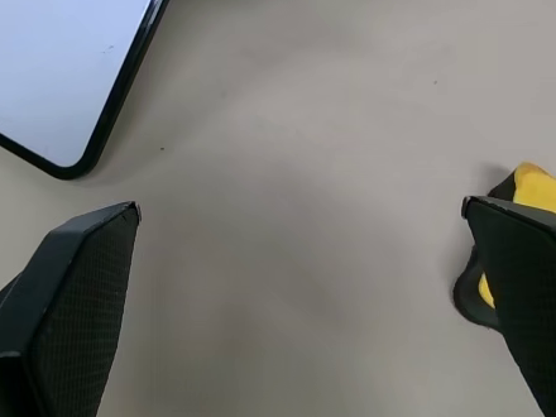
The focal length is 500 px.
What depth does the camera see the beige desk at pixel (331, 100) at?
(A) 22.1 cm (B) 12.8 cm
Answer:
(A) 22.1 cm
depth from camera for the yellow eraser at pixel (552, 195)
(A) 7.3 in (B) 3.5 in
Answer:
(A) 7.3 in
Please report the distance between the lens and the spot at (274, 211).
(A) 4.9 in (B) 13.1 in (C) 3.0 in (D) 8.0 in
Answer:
(D) 8.0 in
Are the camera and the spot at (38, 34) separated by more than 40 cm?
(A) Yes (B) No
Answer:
(B) No
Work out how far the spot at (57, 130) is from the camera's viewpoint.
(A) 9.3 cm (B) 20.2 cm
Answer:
(B) 20.2 cm
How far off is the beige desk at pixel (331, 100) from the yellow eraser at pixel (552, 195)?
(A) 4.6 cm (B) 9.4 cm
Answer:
(B) 9.4 cm
